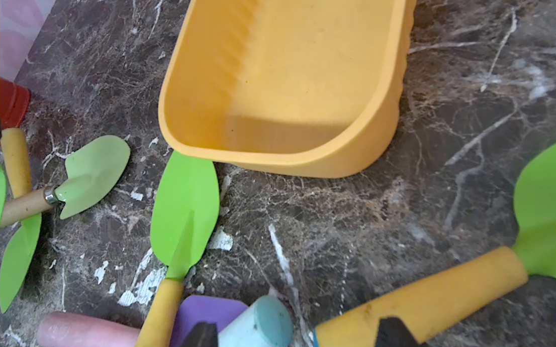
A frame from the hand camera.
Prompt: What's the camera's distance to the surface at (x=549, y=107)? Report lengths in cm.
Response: 17.5 cm

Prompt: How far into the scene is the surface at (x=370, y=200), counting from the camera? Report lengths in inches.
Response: 8.3 in

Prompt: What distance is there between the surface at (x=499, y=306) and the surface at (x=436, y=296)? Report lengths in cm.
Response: 3.6 cm

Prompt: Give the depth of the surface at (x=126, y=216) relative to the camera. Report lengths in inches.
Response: 12.7 in

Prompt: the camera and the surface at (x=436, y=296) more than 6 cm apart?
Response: yes

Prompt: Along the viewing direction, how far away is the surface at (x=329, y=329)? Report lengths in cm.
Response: 16.7 cm

